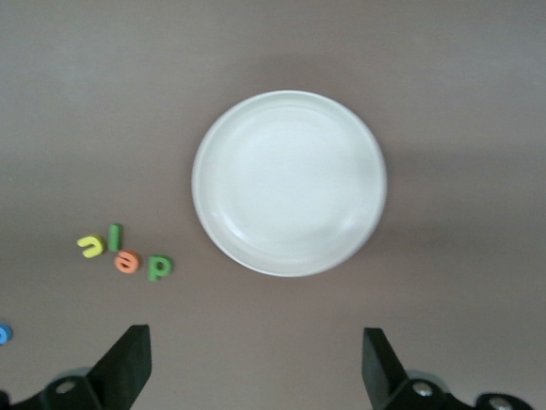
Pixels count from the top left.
How far away from the viewer does the beige plate seen at [290, 184] sit, in cm?
39.8 cm
How far away from the viewer does point [45, 182] sit, in cm?
41.2 cm
How far away from the viewer does point [127, 128] sit, in cm?
39.2 cm
